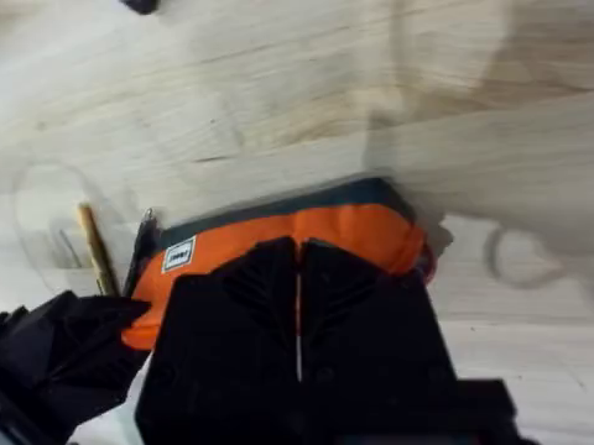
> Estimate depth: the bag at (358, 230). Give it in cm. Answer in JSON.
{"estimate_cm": 25.6}
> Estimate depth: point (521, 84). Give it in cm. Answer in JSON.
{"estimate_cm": 22.5}
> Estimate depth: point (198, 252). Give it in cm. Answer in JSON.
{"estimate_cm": 31.5}
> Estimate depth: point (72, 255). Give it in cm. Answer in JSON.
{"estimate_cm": 46.4}
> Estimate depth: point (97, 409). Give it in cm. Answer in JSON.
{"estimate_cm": 32.9}
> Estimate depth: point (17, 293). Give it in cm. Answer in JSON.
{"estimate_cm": 55.0}
